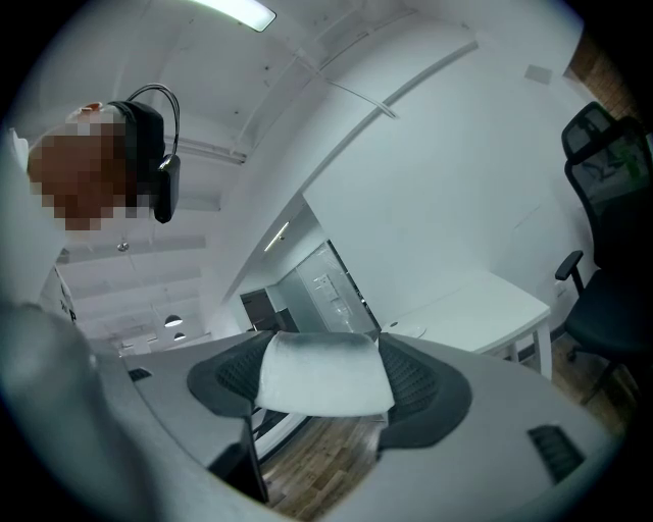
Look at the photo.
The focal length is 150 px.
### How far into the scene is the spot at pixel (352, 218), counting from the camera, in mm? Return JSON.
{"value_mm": 1210}

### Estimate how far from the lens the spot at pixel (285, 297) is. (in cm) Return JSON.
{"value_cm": 505.8}

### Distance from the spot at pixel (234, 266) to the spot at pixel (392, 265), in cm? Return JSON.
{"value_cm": 256.1}

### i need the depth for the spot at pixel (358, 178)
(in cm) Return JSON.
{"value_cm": 112.7}

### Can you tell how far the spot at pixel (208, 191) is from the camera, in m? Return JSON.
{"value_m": 2.280}

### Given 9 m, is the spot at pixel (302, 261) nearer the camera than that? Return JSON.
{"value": true}

